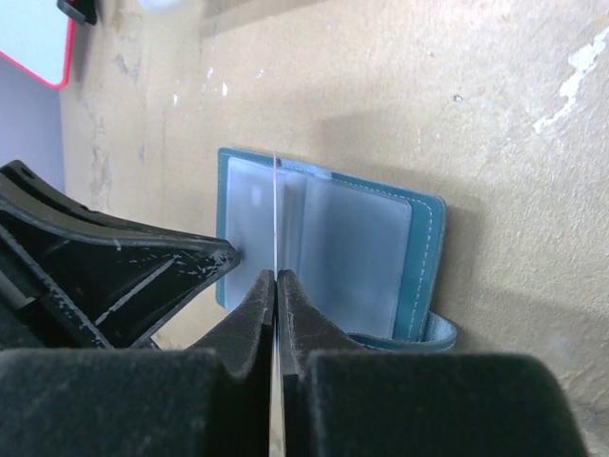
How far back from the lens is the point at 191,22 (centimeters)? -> 27.4 cm
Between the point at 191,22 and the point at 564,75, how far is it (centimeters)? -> 23.4 cm
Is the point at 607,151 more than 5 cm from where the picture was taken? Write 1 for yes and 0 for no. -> 1
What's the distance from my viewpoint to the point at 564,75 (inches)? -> 4.7 in
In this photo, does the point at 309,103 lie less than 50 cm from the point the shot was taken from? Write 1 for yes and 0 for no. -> 1
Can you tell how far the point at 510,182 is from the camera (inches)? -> 5.2 in
